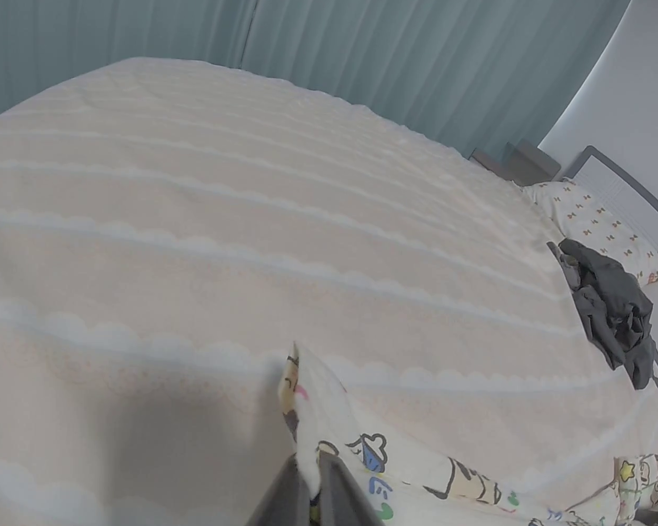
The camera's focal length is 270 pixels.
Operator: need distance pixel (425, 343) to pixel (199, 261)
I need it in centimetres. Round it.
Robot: 16 cm.
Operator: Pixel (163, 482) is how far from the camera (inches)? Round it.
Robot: 3 in.
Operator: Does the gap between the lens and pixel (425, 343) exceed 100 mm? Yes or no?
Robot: Yes.
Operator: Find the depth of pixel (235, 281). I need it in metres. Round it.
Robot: 0.16 m.
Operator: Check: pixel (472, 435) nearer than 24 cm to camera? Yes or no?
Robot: Yes.
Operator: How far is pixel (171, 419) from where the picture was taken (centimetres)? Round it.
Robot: 9 cm.
